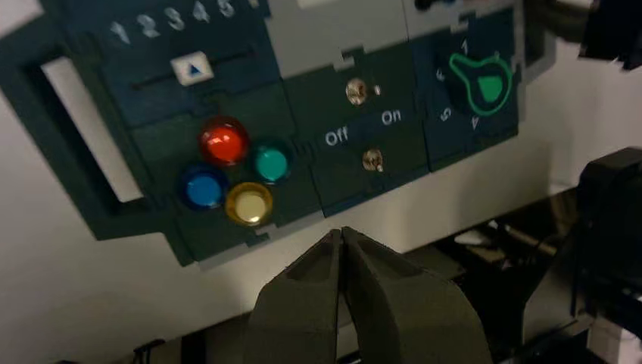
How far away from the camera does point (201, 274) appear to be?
0.330 m

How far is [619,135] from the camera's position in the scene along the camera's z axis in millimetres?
481

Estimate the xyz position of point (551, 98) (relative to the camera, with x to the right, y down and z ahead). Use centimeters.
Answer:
(29.6, -10.9, 41.6)

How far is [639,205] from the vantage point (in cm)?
32.3

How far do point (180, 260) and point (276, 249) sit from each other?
133 millimetres

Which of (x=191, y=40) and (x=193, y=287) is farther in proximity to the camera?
(x=193, y=287)

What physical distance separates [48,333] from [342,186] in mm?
303

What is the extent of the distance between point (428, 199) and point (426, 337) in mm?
346

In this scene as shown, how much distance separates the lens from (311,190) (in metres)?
0.249

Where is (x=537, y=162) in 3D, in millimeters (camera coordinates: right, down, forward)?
(295, -28, 441)

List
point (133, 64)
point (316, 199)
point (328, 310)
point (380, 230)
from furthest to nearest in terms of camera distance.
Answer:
point (380, 230) → point (316, 199) → point (133, 64) → point (328, 310)

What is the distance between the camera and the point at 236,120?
21.4 cm

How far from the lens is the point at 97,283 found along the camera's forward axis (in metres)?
0.300

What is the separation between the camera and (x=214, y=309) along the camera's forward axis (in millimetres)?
348

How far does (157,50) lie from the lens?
0.189m

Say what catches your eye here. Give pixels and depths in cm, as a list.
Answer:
- white cap (194, 68): 18.9 cm

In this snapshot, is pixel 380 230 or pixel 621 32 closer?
pixel 621 32

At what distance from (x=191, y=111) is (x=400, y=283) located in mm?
172
